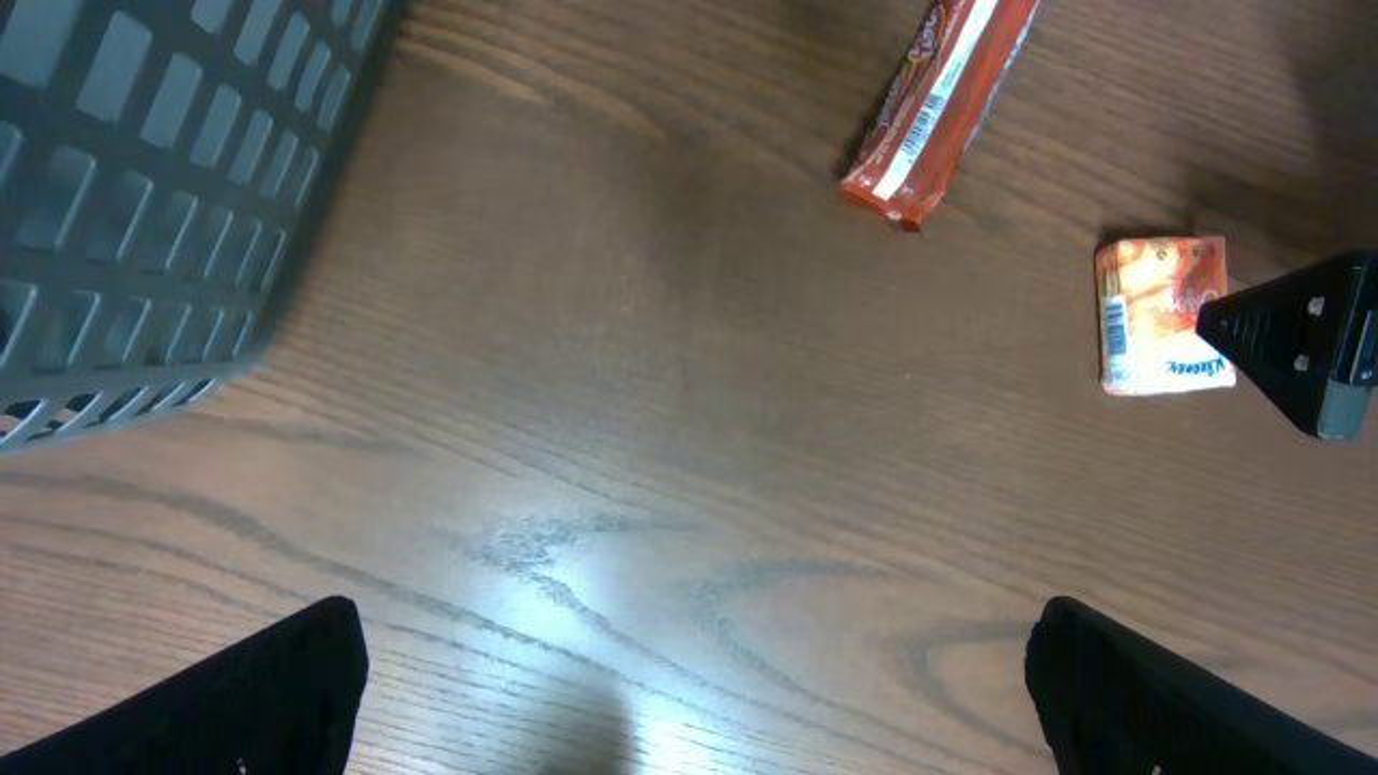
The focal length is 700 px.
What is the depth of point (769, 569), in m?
0.356
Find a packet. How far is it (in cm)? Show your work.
Pixel: (974, 31)
Edge pixels: (895, 76), (979, 119)
Size in pixels = √((979 - 895)² + (119 - 76)²) = 94 px
True size ≈ 4.7 cm
Depth = focal length · true size / size in pixels = 700 · 4.7 / 94 = 35.0 cm
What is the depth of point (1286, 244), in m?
0.368
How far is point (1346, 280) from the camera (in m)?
0.237
